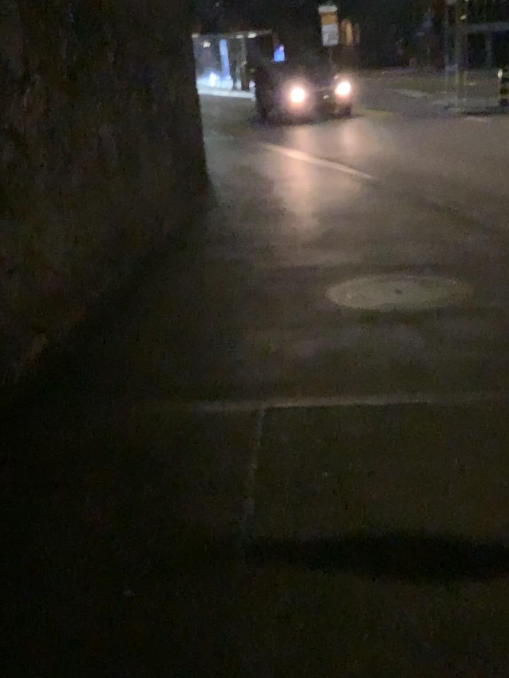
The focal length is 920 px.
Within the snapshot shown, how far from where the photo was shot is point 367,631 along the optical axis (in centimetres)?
248

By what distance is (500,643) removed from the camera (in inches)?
93.8

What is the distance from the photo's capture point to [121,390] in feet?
14.9

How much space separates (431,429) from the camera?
383cm

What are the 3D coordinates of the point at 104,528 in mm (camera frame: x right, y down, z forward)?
(-512, 648, 3154)

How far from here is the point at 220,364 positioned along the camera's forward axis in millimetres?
4828

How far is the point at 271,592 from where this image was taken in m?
2.71

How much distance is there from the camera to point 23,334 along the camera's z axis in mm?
4846

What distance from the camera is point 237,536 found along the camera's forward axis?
3.05 metres

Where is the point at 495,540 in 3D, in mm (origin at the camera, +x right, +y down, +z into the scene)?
(779, 653, 2908)

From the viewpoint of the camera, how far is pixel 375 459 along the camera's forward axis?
357 centimetres
